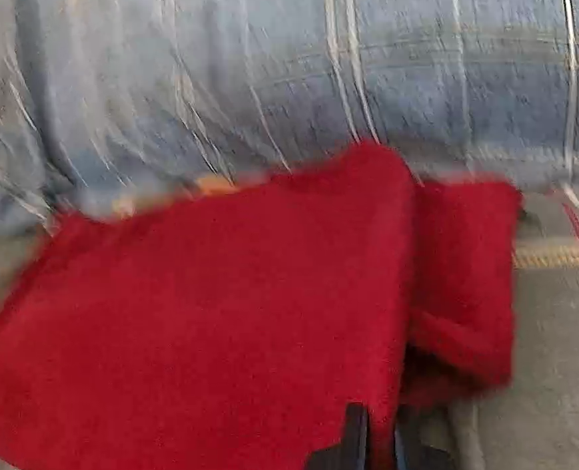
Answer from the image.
<question>Say how far the blue striped pillow near (434, 18) is from the red garment near (207, 345). Answer in a sentence.</question>
<answer>A string stretched from the blue striped pillow near (434, 18) to the red garment near (207, 345) would measure 229 mm.</answer>
<question>Give an estimate of the distance between the spot at (293, 13) and the spot at (121, 254). Answer in a sentence.</question>
<answer>The straight-line distance between the spot at (293, 13) and the spot at (121, 254) is 211 mm.</answer>
<question>The spot at (432, 337) is how far from the spot at (558, 228)? Answer in a sentence.</question>
<answer>A straight line from the spot at (558, 228) to the spot at (432, 337) would be 127 mm long.</answer>
<question>Give the depth of the blue striped pillow near (434, 18) relative to the camera. Answer in a sentence.</question>
<answer>Seen from the camera, the blue striped pillow near (434, 18) lies at a depth of 227 mm.</answer>
<question>The spot at (293, 13) is how far from the camera? Answer in a sentence.</question>
<answer>By my estimate, the spot at (293, 13) is 269 mm from the camera.</answer>
<question>So how much further back is the spot at (558, 228) than the spot at (432, 337), then? Answer in a sentence.</question>
<answer>The depth offset of the spot at (558, 228) relative to the spot at (432, 337) is 66 mm.</answer>
